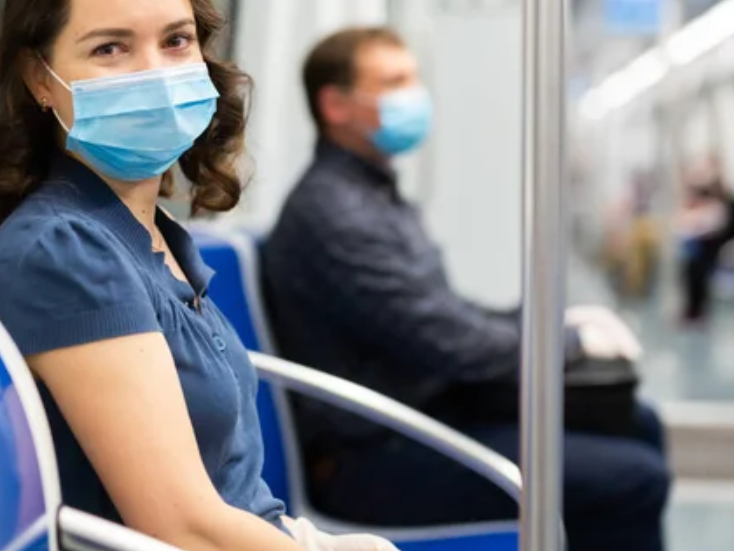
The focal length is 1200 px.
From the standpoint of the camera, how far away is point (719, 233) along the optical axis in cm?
952

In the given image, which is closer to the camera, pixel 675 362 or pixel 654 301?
pixel 675 362

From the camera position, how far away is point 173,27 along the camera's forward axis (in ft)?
4.04

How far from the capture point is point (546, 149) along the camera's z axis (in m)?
1.04

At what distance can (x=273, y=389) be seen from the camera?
2.05 m

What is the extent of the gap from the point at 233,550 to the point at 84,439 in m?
0.17

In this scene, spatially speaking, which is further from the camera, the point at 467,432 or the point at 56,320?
the point at 467,432

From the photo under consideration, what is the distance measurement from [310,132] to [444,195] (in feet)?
3.43

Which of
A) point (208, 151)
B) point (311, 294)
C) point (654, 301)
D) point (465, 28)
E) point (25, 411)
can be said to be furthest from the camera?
point (654, 301)

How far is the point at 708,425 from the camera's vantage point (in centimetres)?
554

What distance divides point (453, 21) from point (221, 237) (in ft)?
9.28

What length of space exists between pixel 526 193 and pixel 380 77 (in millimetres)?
1463

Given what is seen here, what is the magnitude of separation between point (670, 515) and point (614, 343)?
1.72m

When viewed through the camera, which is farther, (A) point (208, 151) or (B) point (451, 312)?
(B) point (451, 312)

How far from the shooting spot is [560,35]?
103 cm

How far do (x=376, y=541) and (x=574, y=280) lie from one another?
37.9ft

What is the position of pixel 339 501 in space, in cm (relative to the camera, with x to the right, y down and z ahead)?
(-5, 41, 217)

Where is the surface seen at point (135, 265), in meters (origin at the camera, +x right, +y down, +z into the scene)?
(-0.23, -0.01, 1.20)

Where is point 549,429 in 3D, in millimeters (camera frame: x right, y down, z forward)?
(161, 135, 1060)

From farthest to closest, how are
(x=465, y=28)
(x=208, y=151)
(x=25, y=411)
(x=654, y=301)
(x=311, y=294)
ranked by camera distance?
(x=654, y=301), (x=465, y=28), (x=311, y=294), (x=208, y=151), (x=25, y=411)

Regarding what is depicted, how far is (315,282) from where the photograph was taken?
85.7 inches

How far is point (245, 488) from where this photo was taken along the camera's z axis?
1.27 meters

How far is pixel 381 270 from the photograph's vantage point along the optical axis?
228 centimetres
